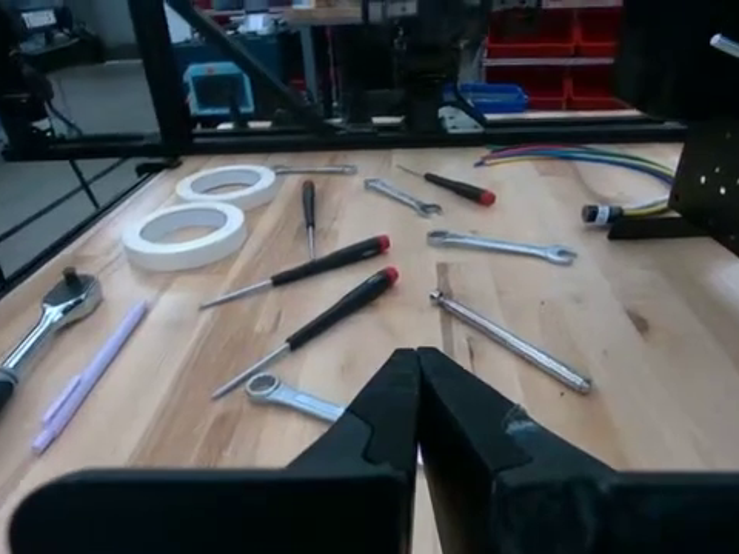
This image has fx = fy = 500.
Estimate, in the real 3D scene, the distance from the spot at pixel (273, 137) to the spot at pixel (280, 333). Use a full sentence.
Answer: Between the spot at pixel (273, 137) and the spot at pixel (280, 333), the distance is 0.46 m.
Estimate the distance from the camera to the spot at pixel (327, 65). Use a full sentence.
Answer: The spot at pixel (327, 65) appears at a camera distance of 2.83 m.
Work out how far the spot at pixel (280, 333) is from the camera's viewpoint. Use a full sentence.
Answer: Seen from the camera, the spot at pixel (280, 333) lies at a depth of 0.35 m.
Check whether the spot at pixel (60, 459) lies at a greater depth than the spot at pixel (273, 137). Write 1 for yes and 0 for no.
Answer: 0
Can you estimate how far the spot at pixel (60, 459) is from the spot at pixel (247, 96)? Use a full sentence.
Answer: Measured point to point, the spot at pixel (247, 96) and the spot at pixel (60, 459) are 2.44 m apart.
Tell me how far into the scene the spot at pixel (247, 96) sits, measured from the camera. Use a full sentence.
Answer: The distance from the camera to the spot at pixel (247, 96) comes out to 2.45 m.
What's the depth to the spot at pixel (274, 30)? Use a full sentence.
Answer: From the lens, the spot at pixel (274, 30) is about 2.37 m away.
